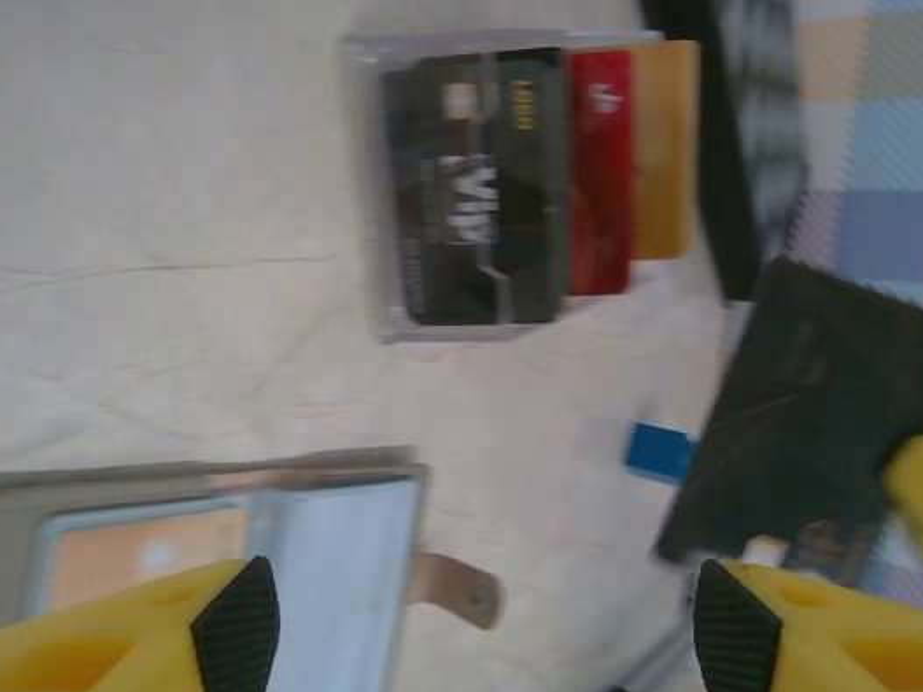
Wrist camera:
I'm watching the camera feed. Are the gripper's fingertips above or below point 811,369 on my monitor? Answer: The gripper's fingertips appear below point 811,369 in the shot.
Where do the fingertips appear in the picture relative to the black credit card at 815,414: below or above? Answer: In the picture, the fingertips are below the black credit card at 815,414.
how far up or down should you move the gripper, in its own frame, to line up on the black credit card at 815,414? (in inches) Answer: The TCP, moving up or down in the tool frame to center on the black credit card at 815,414, needs to go 0.8 in down.
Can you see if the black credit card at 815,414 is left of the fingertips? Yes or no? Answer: No.
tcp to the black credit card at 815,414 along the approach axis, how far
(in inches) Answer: The forward offset of the black credit card at 815,414 from the gripper's fingertips along the gripper's pointing direction is 3.1 in.
